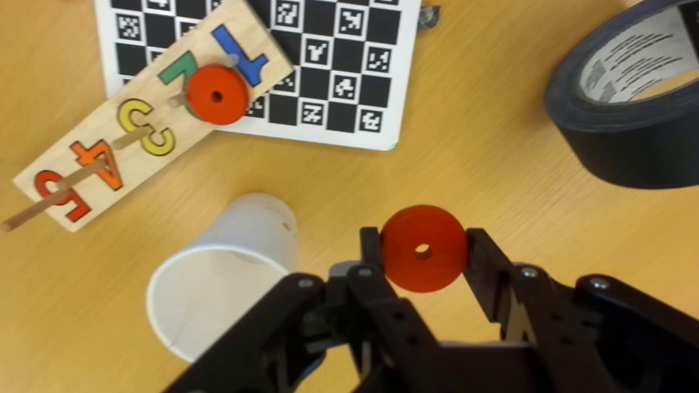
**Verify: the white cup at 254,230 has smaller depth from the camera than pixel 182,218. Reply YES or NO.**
YES.

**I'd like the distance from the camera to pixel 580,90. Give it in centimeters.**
25.4 centimeters.

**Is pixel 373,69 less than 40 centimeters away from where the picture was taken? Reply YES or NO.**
YES.

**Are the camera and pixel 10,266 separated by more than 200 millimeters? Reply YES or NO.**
YES.

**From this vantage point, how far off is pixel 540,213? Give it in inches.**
13.0 inches.

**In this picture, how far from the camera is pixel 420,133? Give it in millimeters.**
298 millimeters.

